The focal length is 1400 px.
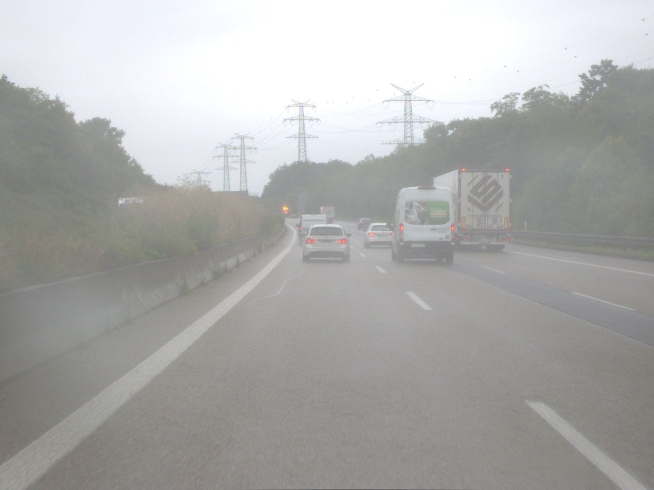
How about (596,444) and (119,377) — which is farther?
(119,377)

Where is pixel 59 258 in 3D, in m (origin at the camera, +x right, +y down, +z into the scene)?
(-3.34, 0.17, 17.54)

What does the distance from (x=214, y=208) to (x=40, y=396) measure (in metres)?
28.6

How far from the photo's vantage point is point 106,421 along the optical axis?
10.6 meters

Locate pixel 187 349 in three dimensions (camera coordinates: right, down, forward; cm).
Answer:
(-165, 122, 1661)

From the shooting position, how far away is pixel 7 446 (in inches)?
374

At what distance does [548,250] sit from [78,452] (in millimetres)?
57947

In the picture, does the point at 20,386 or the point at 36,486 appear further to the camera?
the point at 20,386

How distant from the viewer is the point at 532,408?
449 inches

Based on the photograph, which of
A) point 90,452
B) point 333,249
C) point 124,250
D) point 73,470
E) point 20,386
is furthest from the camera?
point 333,249

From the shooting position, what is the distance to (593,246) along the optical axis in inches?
2572

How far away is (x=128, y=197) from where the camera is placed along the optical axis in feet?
104

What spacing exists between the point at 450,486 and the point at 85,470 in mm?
2264

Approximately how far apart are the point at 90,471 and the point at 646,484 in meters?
3.32

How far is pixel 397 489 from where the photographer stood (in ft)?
25.8

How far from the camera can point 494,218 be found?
6610 cm

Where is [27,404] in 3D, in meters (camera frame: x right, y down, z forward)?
(-2.45, 1.30, 11.51)

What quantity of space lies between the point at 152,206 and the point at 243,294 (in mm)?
5203

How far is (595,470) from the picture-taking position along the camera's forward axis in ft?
28.2

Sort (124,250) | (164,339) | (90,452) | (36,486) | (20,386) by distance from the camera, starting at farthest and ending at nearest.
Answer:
(124,250) > (164,339) > (20,386) > (90,452) > (36,486)

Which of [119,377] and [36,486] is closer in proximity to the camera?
[36,486]

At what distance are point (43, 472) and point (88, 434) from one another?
1.41 metres

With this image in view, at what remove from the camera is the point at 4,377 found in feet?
40.9
